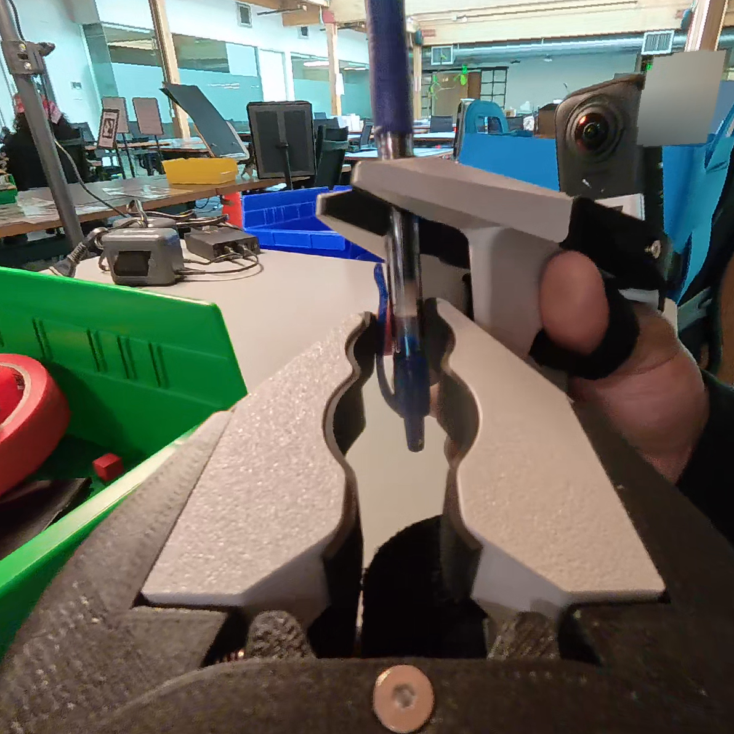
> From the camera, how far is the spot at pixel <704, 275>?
117.7 centimeters
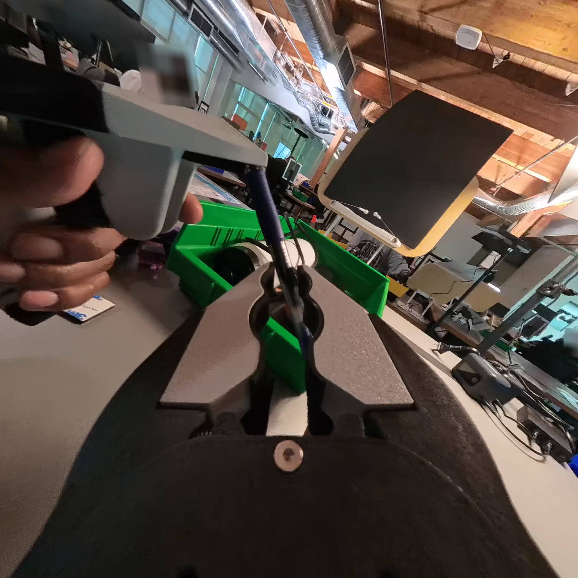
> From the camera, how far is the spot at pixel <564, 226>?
417.3 centimeters
